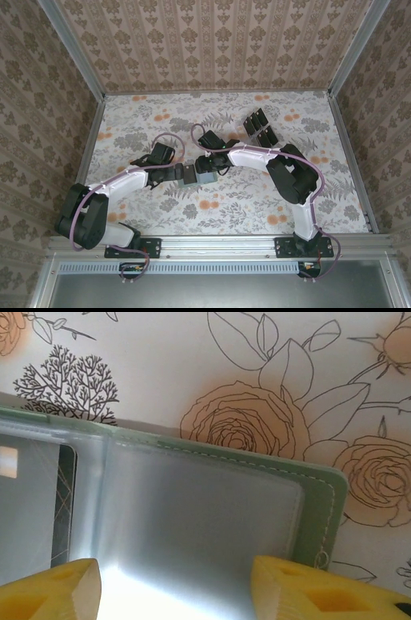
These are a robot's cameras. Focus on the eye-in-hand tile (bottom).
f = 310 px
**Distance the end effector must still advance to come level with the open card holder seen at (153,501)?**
Something like 19 millimeters.

